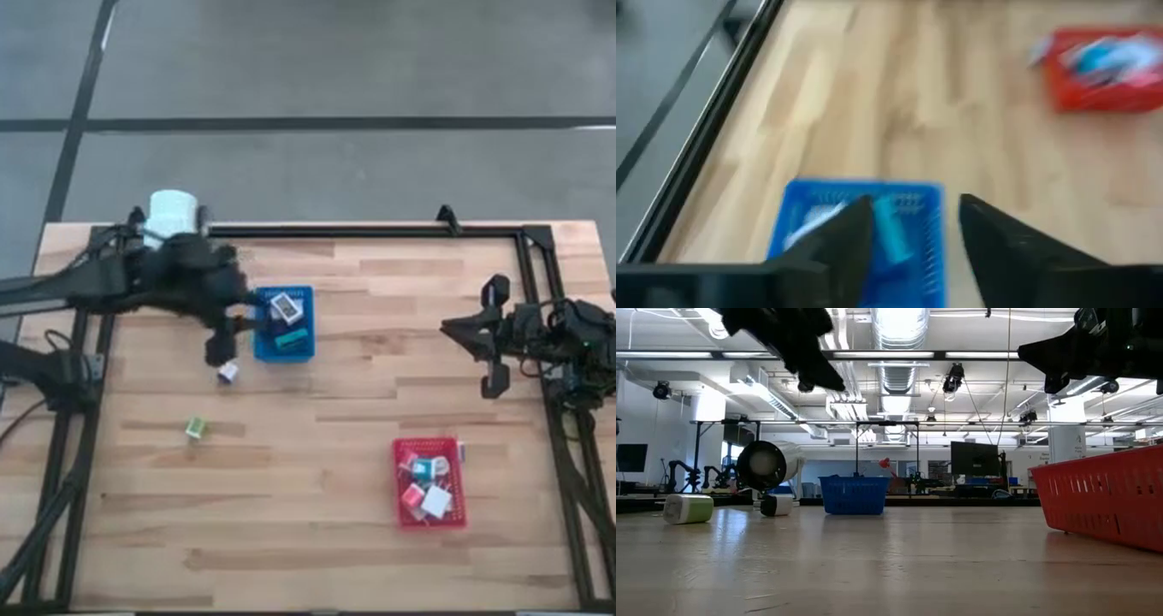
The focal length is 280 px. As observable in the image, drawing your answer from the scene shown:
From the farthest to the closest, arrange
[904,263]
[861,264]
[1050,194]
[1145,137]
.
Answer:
1. [1145,137]
2. [1050,194]
3. [904,263]
4. [861,264]

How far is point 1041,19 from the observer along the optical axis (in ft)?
1.57

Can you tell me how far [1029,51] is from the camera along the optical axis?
1.440 ft

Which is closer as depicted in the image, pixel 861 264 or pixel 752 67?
pixel 861 264

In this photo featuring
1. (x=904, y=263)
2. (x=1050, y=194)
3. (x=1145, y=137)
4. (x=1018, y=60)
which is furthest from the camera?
(x=1018, y=60)

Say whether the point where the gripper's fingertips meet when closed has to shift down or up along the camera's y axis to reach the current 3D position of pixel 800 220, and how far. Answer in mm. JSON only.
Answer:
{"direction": "down", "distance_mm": 45}

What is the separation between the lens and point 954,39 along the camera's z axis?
0.46 m

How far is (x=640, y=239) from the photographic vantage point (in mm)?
294

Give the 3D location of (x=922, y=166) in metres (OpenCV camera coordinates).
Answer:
(0.038, 0.012, 0.344)

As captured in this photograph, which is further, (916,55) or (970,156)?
(916,55)

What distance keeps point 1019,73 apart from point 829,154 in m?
0.30

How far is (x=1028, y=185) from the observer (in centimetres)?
32.5

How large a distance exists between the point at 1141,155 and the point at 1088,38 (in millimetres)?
173

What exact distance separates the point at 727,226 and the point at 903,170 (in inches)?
8.42

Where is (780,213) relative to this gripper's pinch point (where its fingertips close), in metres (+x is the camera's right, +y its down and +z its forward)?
(-0.115, 0.034, 0.150)

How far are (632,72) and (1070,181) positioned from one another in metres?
2.29

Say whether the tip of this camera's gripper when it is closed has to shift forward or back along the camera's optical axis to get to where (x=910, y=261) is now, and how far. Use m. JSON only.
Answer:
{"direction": "forward", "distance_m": 0.174}

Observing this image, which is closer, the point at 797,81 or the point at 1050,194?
the point at 1050,194

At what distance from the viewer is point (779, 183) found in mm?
340

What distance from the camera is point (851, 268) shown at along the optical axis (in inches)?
2.86

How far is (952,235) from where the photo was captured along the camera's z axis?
0.987 feet

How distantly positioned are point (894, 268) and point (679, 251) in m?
0.24

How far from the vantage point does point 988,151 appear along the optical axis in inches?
13.79

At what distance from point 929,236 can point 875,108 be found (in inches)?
7.77

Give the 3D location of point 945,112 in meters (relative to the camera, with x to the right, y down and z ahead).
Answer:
(0.076, -0.061, 0.385)

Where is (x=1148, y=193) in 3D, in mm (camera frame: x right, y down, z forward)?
(295, 42, 314)

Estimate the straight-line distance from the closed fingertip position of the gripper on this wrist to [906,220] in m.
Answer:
0.20
